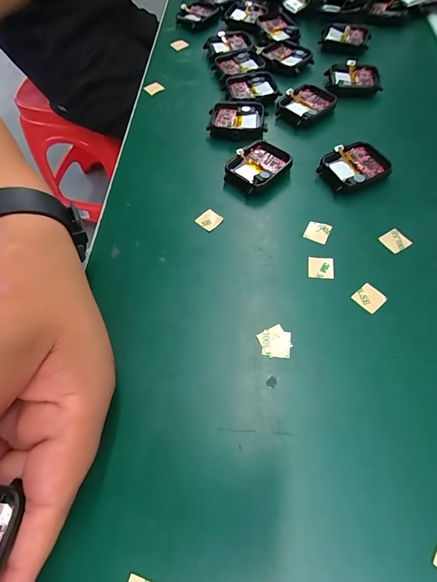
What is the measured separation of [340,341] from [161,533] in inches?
5.00

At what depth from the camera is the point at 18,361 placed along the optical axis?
0.118 m

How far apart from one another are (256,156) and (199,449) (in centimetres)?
20.5

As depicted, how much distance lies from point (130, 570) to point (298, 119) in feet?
1.019

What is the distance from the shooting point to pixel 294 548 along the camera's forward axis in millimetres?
140

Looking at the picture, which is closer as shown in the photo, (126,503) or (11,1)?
(126,503)

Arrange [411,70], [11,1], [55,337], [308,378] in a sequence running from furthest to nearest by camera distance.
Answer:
[11,1], [411,70], [308,378], [55,337]

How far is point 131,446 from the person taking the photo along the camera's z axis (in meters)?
0.161

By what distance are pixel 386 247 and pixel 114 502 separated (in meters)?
0.210

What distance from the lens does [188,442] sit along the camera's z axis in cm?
16.1

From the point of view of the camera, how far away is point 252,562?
13.8cm

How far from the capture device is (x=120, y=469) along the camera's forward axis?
15.6 centimetres

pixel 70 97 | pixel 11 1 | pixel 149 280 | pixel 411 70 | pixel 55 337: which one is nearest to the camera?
pixel 55 337

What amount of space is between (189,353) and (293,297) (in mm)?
71

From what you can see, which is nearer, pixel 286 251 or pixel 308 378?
pixel 308 378

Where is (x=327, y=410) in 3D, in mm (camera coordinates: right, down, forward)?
(54, 60, 164)

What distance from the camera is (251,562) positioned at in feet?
0.454

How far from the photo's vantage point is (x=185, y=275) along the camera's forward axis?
8.29 inches

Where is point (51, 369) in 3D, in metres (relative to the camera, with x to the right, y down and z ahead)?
(-0.065, 0.031, 0.128)

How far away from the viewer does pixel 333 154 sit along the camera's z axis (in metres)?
0.248

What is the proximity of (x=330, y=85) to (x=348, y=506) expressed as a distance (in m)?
0.321

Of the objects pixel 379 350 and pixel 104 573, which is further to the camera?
pixel 379 350

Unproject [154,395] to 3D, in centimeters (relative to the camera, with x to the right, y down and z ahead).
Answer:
(-3.3, 5.4, 17.0)
